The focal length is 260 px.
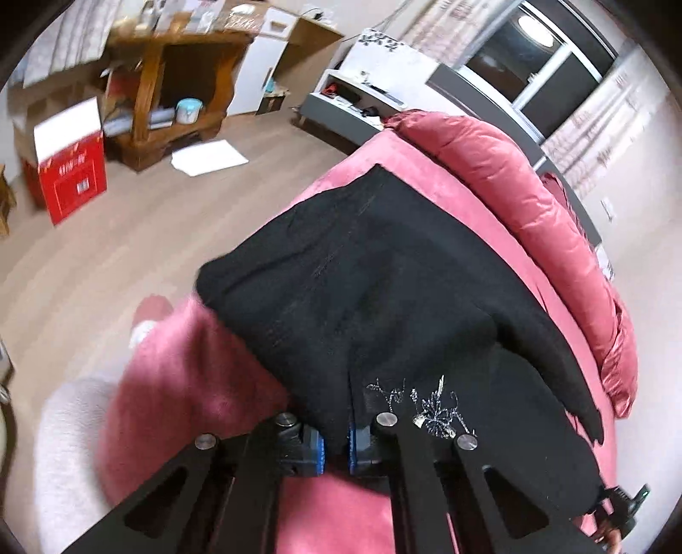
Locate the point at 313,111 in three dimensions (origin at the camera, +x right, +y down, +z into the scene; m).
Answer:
(-0.137, -1.169, 1.342)

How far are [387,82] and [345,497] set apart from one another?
6.617 feet

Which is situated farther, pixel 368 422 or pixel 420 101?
pixel 420 101

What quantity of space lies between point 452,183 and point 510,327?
1.494 ft

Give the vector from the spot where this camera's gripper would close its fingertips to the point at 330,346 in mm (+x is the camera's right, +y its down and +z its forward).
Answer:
(-3, -3, 35)

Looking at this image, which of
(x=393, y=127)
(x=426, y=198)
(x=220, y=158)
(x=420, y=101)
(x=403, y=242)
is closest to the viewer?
(x=403, y=242)

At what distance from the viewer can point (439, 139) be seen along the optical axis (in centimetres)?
56.5

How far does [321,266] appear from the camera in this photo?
214 millimetres

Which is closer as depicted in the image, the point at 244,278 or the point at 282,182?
the point at 244,278

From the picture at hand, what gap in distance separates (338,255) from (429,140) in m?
0.586

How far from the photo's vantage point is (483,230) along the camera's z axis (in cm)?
48.1

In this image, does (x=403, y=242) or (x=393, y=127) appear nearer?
(x=403, y=242)

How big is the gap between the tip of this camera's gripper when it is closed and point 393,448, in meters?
0.066

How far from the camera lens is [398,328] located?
0.201 meters

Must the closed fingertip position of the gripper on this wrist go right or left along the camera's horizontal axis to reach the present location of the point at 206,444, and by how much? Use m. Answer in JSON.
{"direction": "left", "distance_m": 0.039}

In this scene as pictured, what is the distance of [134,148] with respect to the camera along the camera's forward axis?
62.1 centimetres

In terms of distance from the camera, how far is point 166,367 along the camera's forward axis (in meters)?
0.129

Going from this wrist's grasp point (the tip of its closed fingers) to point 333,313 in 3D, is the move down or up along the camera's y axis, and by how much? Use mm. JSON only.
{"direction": "up", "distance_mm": 22}

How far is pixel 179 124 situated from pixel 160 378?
1.111 meters

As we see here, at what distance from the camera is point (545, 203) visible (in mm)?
557

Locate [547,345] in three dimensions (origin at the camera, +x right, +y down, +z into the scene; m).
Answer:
(0.312, 0.073, 0.283)

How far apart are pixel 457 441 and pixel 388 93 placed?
197.4 centimetres

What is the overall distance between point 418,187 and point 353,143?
1.291m

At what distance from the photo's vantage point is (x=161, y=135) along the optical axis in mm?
691

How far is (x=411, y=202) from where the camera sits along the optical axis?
35.3 centimetres

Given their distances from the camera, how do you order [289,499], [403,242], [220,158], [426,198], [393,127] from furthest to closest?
[220,158] > [393,127] > [426,198] > [403,242] > [289,499]

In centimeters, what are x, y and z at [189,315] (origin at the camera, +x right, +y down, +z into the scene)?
(-10.2, 1.4, 16.3)
